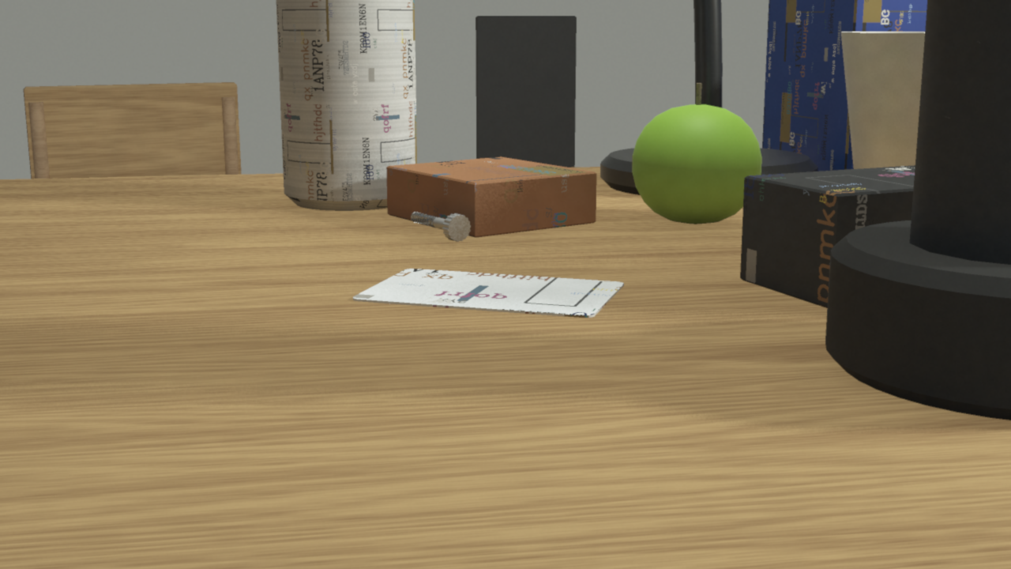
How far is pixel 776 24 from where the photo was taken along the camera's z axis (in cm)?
75.8

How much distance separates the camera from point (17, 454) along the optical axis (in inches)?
10.45

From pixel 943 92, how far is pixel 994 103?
0.049ft

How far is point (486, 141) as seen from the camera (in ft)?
11.815

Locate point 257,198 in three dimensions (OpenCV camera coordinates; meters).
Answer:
(-0.135, -0.047, 0.649)

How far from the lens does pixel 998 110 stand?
0.292 meters

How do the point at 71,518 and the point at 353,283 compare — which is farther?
the point at 353,283

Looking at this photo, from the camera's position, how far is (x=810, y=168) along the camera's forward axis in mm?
663

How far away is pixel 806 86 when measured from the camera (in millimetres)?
729

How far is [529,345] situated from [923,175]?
0.121 m

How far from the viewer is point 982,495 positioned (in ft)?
0.794

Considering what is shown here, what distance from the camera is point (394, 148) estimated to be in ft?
1.987

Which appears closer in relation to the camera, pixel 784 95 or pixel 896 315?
pixel 896 315

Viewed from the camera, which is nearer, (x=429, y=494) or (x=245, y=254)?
(x=429, y=494)

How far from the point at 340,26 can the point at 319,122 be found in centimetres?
4.8

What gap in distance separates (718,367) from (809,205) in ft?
0.316

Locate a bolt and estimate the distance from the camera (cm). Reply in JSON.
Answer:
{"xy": [450, 226], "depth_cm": 51.8}

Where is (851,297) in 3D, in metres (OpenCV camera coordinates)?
(0.091, 0.003, 0.313)
